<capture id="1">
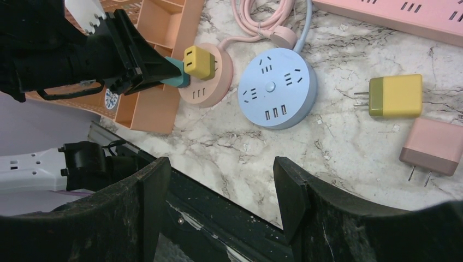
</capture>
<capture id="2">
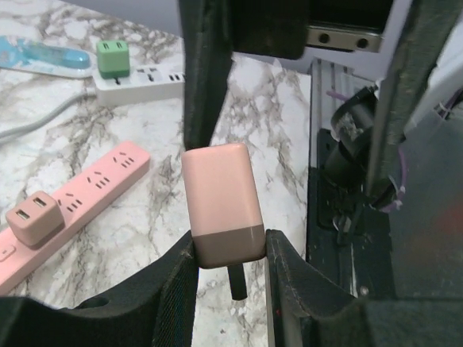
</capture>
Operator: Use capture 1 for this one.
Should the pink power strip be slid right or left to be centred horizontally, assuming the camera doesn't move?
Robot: left
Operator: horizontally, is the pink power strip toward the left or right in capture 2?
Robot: left
